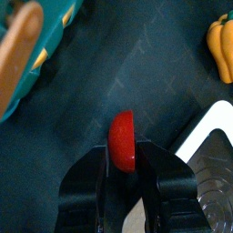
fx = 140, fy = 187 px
Looking through the camera, pixel (68, 196) is about 2.7 inches away.
Looking through the camera, pixel (171, 187) is about 2.8 inches away.
Looking through the camera, pixel (185, 187) is about 2.8 inches away.
Looking through the camera, pixel (84, 195) is about 2.7 inches away.
